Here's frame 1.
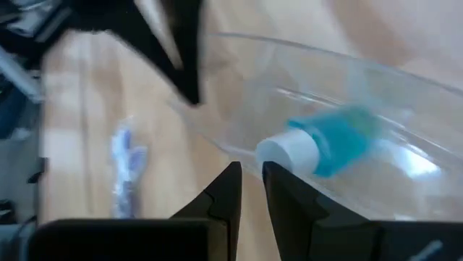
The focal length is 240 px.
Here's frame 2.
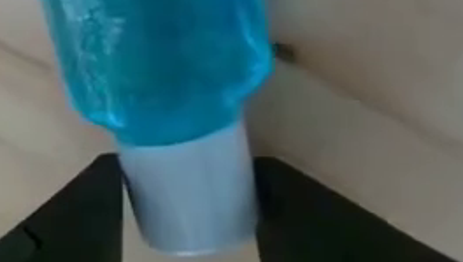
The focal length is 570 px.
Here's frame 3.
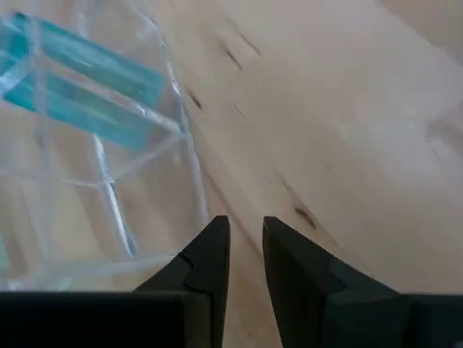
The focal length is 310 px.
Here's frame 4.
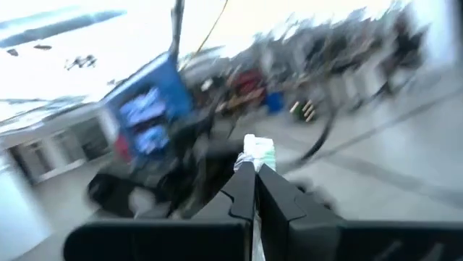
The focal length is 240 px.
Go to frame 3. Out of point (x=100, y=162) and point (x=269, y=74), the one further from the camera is point (x=100, y=162).
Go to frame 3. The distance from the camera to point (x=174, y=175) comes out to fifteen centimetres.
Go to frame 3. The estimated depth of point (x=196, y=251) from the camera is eight centimetres.
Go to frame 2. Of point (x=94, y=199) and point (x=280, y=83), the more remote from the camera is point (x=280, y=83).
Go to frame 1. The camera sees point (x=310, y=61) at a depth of eighteen centimetres.
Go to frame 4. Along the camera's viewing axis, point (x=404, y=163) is two hundred thirty-nine centimetres out.
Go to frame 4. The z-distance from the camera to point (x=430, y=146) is two hundred fifty-two centimetres.
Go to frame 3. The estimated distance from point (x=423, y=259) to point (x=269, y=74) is nine centimetres.
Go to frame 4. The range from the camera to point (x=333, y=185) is two hundred forty-five centimetres.
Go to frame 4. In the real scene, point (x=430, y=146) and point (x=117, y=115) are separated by three hundred six centimetres, point to point.
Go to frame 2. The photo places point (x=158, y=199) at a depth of ten centimetres.
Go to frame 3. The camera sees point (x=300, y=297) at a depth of seven centimetres.
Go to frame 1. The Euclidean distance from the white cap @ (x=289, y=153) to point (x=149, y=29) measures ten centimetres.
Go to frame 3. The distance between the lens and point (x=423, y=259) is ten centimetres.
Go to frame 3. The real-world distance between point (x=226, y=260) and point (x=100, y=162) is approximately twelve centimetres.
